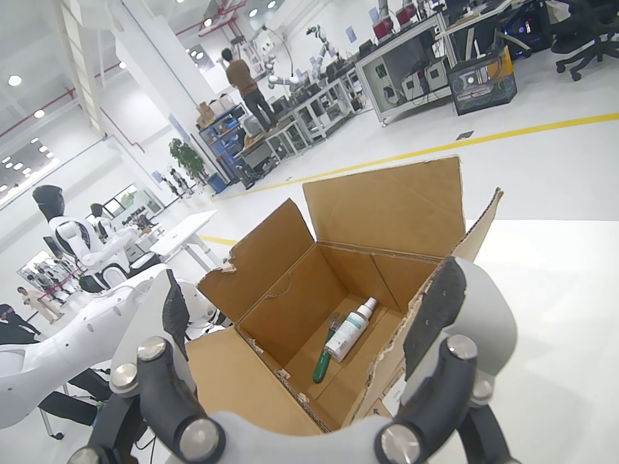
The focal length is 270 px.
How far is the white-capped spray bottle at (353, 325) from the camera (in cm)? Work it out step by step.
True size ≈ 14.0 cm
Edges: (331, 356), (373, 298)
Size in the image = √((373 − 331)² + (356 − 298)²) = 72 px
Depth = focal length × true size ÷ size in the image = 270 × 14.0 ÷ 72 = 52.5 cm
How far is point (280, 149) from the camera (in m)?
5.63
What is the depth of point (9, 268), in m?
4.87
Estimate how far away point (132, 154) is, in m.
6.02
